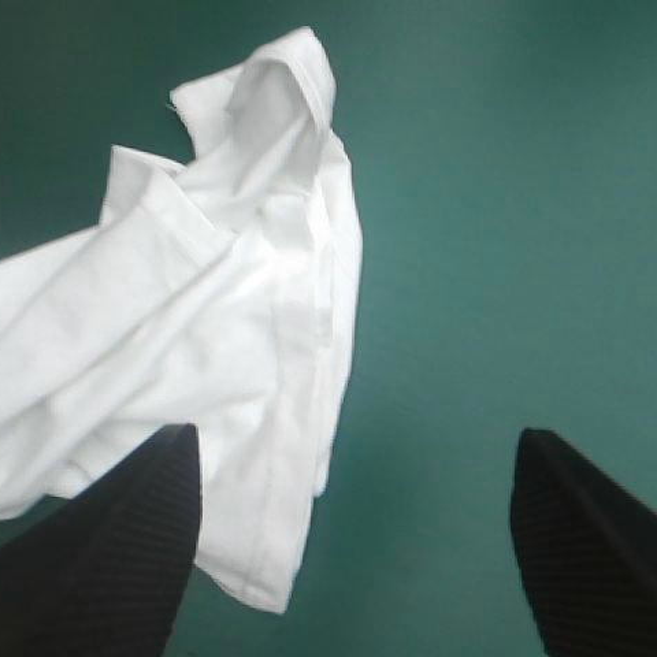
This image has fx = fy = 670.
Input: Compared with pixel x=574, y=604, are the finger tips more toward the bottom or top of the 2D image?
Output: top
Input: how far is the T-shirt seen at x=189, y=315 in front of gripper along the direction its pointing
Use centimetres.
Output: 23cm
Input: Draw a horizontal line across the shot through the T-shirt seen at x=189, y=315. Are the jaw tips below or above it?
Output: below
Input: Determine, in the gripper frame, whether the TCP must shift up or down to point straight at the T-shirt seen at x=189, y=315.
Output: down
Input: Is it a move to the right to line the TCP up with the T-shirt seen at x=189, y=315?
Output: no
